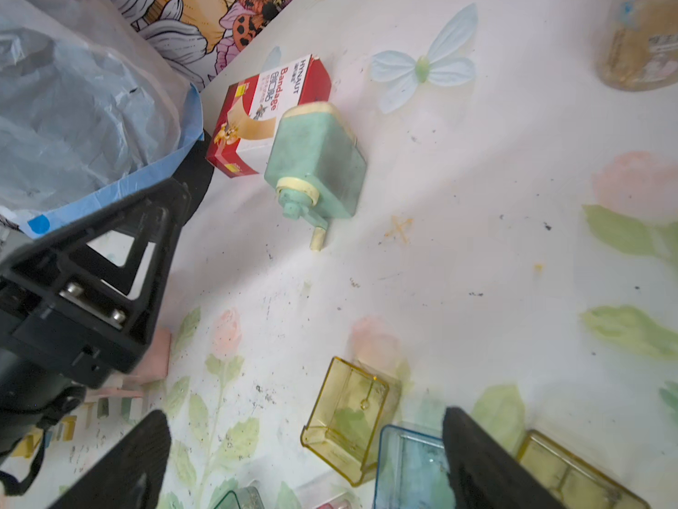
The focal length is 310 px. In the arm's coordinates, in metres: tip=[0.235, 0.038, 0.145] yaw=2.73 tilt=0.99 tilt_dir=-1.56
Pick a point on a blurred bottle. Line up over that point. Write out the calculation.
Blurred bottle: pixel (671, 20)
Spot straight below the gripper: (419, 404)
Gap right in the image ≈ 0.161 m
Gap up in the image ≈ 0.174 m
Image right, in the arm's axes = (cos(yaw), sin(yaw)) = (cos(2.73), sin(2.73)) = (-0.916, 0.400)
Image up, in the arm's axes = (-sin(yaw), cos(yaw)) = (-0.400, -0.916)
Move = gap right * image right + gap up * image up = 0.161 * (-0.916, 0.400) + 0.174 * (-0.400, -0.916) = (-0.217, -0.095) m
New position = tip + move = (0.235, 0.038) + (-0.217, -0.095) = (0.018, -0.057) m
Distance to move = sqrt((-0.217)^2 + (-0.095)^2) = 0.237 m
Already lined up (within 0.02 m)? 0.237 >= 0.02, so no
